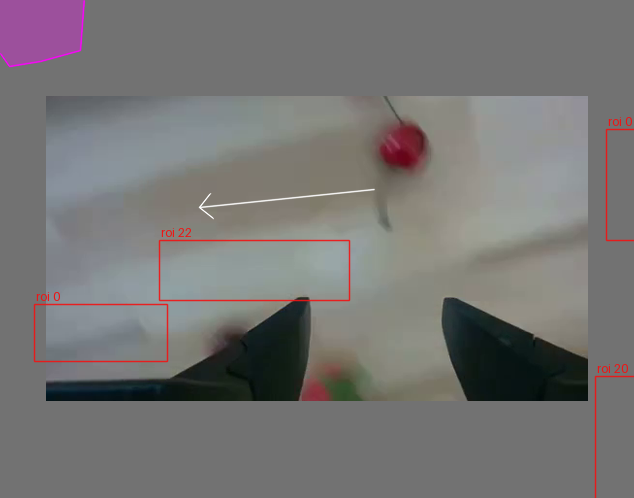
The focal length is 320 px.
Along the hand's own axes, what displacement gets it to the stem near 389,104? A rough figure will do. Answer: Right: 6 millimetres, up: 73 millimetres and forward: 79 millimetres.
